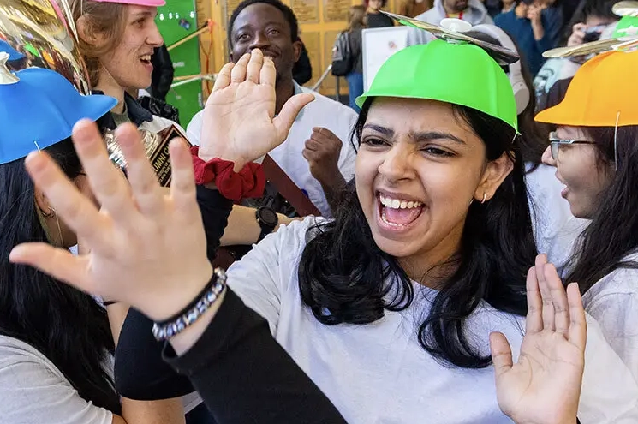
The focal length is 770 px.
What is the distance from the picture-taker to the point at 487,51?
1.41m

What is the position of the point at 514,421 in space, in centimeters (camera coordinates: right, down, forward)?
(25, 28, 104)

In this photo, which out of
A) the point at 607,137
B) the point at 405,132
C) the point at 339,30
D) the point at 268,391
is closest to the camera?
the point at 268,391

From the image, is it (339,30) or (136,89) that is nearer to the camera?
(136,89)

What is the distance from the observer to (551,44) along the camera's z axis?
7.53 m

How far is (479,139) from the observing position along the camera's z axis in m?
1.34

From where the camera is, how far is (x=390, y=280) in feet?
4.23

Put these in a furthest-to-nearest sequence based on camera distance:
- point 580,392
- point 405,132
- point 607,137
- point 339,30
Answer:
point 339,30, point 607,137, point 405,132, point 580,392

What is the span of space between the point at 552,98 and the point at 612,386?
4.49 feet

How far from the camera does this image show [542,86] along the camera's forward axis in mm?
3928

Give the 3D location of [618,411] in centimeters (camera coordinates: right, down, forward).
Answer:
(41, 28, 113)

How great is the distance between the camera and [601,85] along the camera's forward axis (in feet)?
5.21

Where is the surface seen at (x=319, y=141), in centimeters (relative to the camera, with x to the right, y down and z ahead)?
(0, -22, 248)

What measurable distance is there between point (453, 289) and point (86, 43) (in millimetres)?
1526

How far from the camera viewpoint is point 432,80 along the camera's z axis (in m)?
1.27

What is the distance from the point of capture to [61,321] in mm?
1153

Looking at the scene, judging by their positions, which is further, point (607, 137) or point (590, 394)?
point (607, 137)

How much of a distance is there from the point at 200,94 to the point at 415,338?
212 inches

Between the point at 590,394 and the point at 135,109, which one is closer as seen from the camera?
the point at 590,394

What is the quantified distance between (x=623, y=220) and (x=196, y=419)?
3.46ft

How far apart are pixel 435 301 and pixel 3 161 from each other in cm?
72

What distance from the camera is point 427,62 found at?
1290mm

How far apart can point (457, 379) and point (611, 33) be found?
1.05 metres
